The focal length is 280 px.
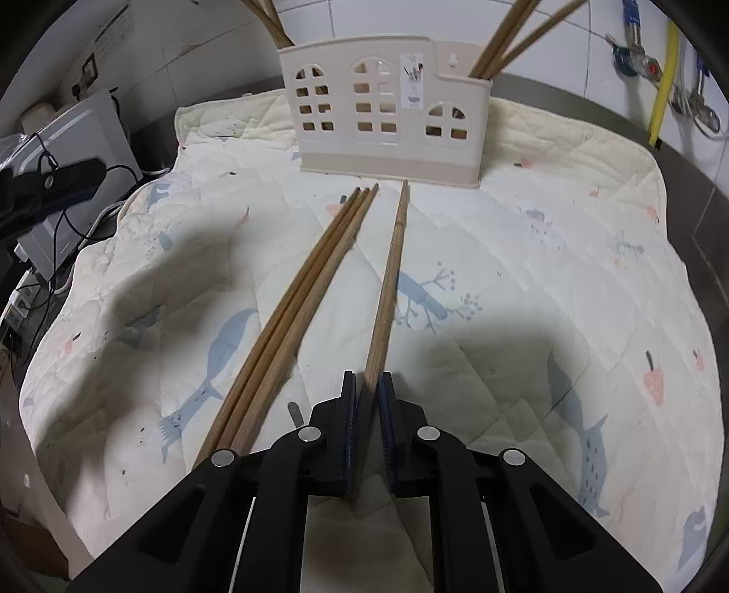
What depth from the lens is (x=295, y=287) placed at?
0.166m

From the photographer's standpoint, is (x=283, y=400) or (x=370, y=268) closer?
(x=283, y=400)

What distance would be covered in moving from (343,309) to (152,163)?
621 mm

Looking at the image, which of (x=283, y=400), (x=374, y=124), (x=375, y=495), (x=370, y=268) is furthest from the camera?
(x=374, y=124)

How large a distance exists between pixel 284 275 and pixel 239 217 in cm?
10.7

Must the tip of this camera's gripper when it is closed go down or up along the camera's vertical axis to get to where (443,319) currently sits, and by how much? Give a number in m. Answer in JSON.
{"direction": "up", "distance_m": 0.032}

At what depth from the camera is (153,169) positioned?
0.436 metres

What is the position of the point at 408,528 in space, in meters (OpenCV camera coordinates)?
(0.018, 0.089, 0.089)

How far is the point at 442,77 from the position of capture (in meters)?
0.159

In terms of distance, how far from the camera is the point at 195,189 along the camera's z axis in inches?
11.75

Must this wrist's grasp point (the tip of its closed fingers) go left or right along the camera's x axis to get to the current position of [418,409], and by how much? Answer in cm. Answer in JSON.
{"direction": "right", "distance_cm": 1.8}

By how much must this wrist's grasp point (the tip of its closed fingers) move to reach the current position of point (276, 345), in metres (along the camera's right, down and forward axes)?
(-0.047, -0.018, 0.013)

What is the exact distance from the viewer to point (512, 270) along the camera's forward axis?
0.549 feet

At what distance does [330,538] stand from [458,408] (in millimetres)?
82

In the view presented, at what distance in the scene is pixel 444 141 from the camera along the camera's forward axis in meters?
0.207

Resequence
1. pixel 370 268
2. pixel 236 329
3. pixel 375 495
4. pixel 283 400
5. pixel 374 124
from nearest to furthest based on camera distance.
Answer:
pixel 375 495
pixel 283 400
pixel 236 329
pixel 370 268
pixel 374 124

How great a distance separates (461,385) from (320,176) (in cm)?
24.5

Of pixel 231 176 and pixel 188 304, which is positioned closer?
pixel 188 304

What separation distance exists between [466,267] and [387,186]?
120 mm

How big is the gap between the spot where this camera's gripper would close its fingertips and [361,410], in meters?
0.014

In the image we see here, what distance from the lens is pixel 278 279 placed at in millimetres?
179

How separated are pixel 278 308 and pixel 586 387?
18.1 cm

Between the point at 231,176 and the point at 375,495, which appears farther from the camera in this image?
the point at 231,176

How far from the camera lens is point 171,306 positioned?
175 millimetres

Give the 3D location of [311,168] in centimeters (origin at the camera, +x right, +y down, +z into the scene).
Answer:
(-5.6, -15.4, 27.4)

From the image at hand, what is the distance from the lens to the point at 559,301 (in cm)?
14.9

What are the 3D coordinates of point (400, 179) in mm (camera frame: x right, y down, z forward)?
(35, -125, 247)
